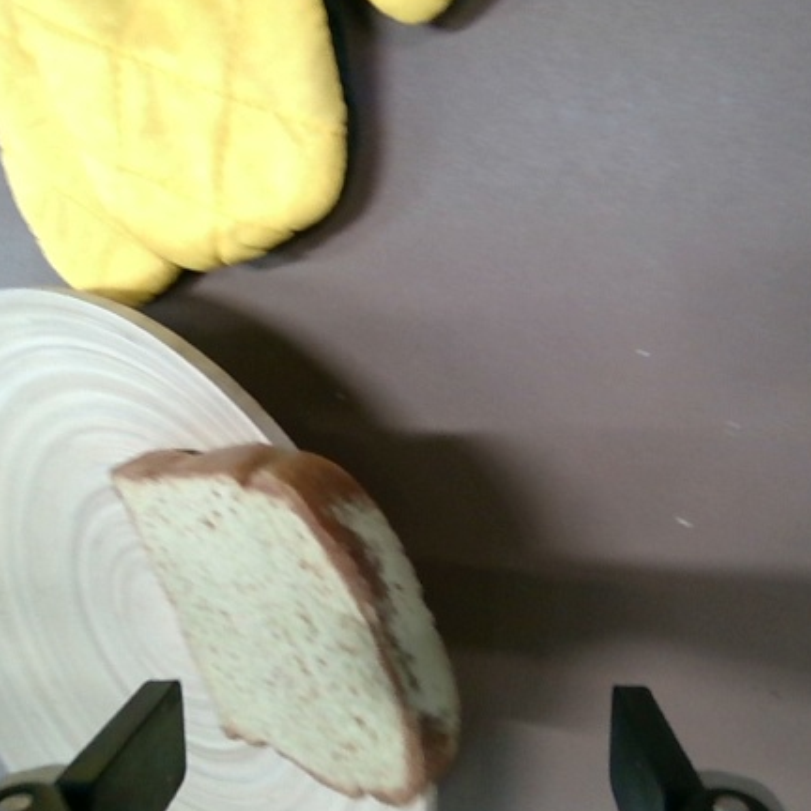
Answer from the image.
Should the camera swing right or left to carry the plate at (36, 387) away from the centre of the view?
right
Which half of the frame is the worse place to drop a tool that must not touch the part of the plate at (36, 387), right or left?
left
